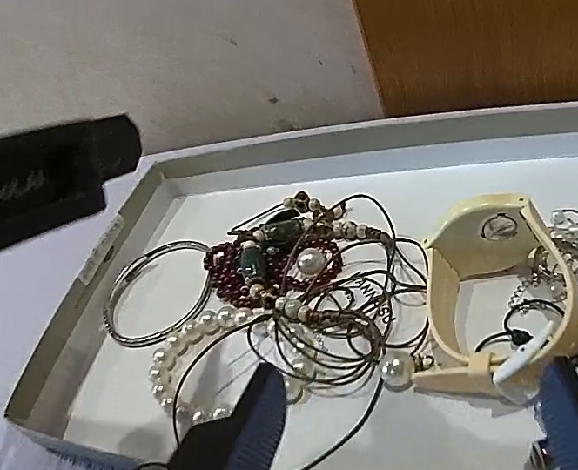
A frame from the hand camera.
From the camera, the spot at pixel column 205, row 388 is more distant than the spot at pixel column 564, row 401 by 14 cm.
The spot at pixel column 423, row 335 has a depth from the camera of 22 cm.
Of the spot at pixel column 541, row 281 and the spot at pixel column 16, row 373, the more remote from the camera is the spot at pixel column 16, row 373.
